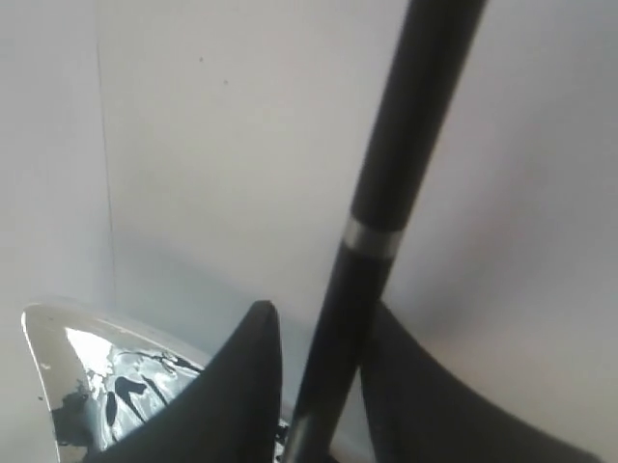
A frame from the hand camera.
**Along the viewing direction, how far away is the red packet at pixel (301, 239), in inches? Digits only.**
Red packet not found.

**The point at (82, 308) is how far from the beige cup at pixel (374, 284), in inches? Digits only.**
No beige cup in this image.

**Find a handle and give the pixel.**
(406, 146)

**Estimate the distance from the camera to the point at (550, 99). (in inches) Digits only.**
3.4

